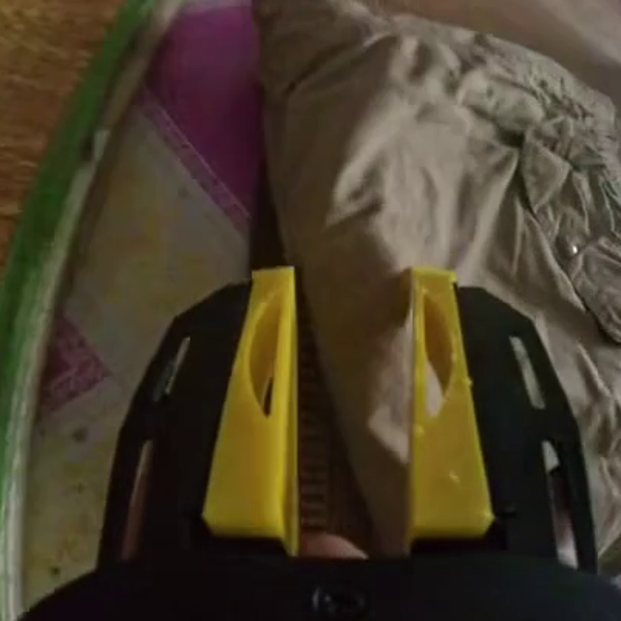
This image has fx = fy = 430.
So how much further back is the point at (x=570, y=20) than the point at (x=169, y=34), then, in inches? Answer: around 12 in
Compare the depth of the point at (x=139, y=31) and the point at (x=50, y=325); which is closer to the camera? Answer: the point at (x=50, y=325)
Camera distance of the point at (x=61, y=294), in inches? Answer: around 8 in
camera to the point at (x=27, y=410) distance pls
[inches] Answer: around 7 in
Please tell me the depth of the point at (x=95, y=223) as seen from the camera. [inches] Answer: around 8 in
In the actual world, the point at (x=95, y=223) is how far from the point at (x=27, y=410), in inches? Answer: around 4 in
